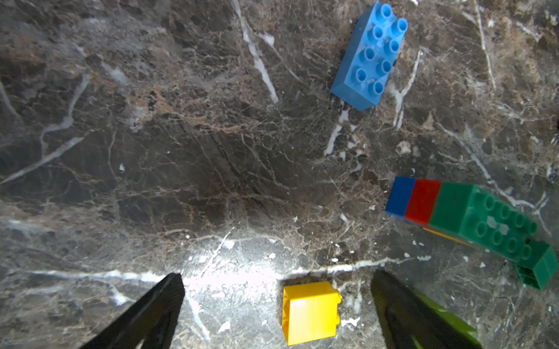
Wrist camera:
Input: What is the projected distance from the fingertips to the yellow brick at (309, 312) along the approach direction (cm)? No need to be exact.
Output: 2 centimeters.
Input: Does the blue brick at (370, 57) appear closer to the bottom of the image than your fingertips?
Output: No.
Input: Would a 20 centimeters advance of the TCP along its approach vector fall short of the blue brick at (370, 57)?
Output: No.
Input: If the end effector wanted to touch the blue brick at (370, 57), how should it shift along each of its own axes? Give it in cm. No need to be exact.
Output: Measured from the fingertips in the tool frame, the blue brick at (370, 57) lies 7 centimeters right, 9 centimeters up and 10 centimeters forward.
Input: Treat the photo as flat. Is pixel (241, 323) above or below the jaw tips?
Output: Pixel (241, 323) appears below the jaw tips in the photo.
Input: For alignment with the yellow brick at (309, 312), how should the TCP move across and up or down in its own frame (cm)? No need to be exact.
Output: The gripper should go 3 centimeters right and 6 centimeters down.
